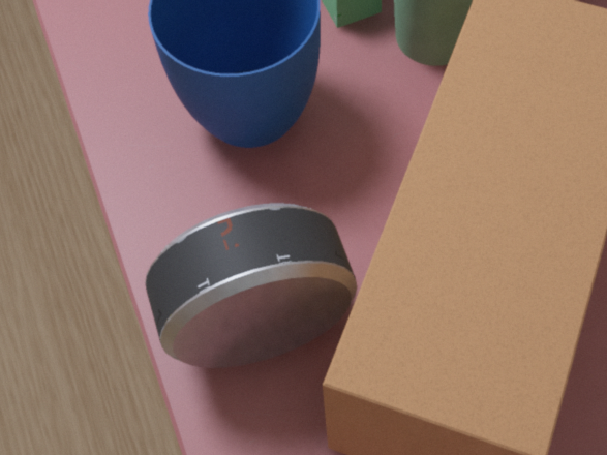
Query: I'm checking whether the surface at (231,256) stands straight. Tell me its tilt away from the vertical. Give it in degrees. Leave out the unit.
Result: 84
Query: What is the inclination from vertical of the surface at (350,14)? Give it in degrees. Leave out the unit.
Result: 0
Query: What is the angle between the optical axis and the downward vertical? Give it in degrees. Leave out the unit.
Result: 29
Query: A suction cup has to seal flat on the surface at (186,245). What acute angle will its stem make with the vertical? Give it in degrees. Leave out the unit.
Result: 29
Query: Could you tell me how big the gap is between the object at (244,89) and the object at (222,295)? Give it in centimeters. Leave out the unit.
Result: 6.4
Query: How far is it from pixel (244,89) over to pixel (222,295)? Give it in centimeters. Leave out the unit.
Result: 10.5
